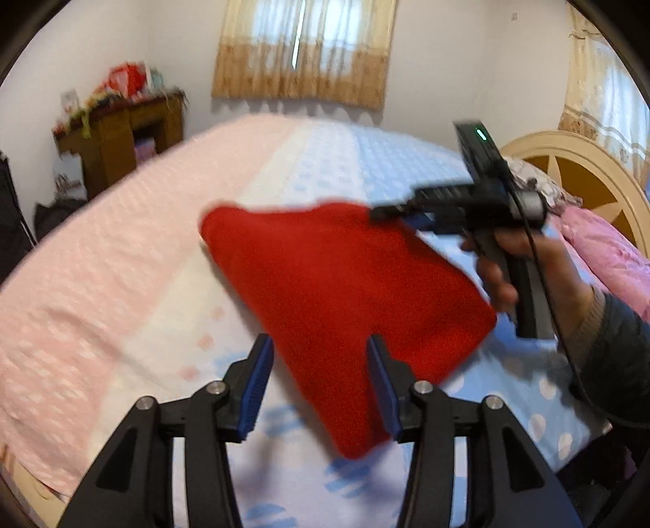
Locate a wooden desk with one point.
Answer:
(121, 134)

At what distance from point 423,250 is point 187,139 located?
8.337 feet

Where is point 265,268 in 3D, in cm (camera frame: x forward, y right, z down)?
(17.3, -3.7, -0.6)

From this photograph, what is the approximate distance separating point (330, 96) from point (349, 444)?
219.0 centimetres

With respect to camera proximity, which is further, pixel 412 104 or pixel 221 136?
pixel 412 104

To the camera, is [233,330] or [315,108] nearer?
[233,330]

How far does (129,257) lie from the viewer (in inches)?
9.80

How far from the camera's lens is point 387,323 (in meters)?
0.15

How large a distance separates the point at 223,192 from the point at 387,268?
352 mm

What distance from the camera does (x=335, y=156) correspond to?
0.65 metres

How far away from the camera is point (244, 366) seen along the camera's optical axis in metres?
0.09

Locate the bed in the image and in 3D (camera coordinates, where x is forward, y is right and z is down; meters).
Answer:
(134, 260), at (0.247, -0.227, -0.021)

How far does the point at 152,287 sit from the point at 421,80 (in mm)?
2356

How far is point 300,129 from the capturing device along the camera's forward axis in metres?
0.91

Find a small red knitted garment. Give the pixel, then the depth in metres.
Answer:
(336, 293), 0.155 metres

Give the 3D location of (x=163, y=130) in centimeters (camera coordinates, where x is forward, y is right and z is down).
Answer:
(149.1, -127.3, -121.8)

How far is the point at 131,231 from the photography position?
0.948ft

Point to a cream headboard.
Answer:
(585, 171)

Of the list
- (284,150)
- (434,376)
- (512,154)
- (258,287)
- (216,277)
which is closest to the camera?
(434,376)

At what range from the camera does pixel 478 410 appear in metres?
0.06

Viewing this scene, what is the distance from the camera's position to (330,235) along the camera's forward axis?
0.20m
